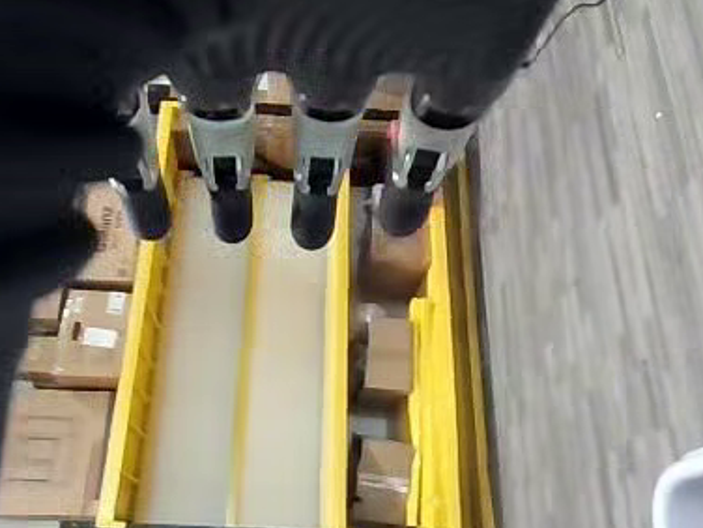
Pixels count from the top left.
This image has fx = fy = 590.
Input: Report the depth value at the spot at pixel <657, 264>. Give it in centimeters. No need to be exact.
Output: about 144 cm
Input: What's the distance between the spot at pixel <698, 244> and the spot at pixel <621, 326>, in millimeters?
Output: about 248 mm
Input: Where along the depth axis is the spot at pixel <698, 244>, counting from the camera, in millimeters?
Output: about 1355 mm
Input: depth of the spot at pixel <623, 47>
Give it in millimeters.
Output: about 1682 mm
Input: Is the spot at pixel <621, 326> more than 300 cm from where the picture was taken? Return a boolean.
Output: false
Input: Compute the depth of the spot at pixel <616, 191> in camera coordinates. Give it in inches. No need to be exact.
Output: about 63 in
